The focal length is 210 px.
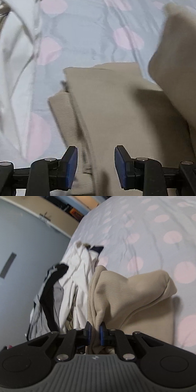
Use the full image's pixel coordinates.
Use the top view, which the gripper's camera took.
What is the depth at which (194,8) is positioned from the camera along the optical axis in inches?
26.56

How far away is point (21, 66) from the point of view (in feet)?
0.860

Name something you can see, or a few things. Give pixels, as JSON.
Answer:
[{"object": "beige ribbed garment", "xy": [124, 105]}]

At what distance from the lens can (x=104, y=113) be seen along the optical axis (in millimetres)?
231

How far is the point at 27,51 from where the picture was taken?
268mm

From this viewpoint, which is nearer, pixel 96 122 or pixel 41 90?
pixel 96 122

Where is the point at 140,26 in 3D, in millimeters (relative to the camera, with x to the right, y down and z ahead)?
(97, -164, 443)

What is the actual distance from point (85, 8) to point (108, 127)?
31.5 centimetres

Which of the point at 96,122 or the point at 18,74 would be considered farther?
the point at 18,74

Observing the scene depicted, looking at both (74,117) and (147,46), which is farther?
(147,46)

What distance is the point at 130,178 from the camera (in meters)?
0.099

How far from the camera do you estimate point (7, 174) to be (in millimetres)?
83

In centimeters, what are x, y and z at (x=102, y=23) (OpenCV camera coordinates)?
(0.8, -15.5, 40.7)

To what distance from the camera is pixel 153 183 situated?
0.257ft

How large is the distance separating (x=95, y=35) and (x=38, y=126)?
214 millimetres

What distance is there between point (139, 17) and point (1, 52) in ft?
1.168
